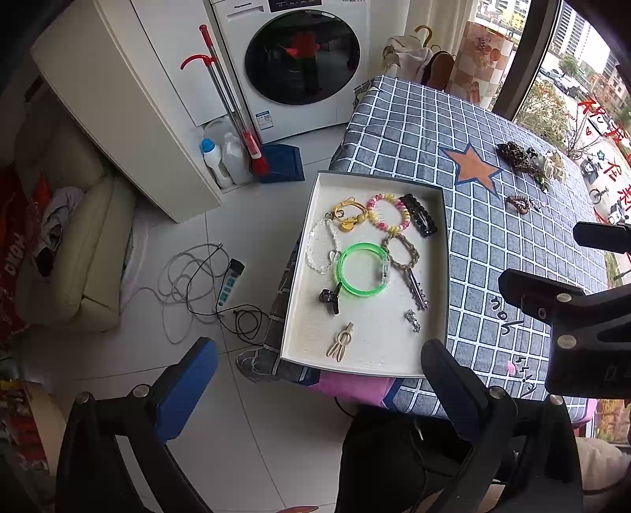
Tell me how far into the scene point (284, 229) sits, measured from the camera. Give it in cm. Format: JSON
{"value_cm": 103.8}
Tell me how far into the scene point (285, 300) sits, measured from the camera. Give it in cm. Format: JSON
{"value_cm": 35.0}
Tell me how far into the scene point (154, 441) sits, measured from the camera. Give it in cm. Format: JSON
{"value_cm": 4.7}
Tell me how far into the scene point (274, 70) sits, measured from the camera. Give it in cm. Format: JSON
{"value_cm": 76.5}
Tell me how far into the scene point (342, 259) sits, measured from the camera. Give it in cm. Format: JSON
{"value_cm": 34.8}
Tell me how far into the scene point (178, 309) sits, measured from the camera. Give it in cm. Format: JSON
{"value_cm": 95.6}
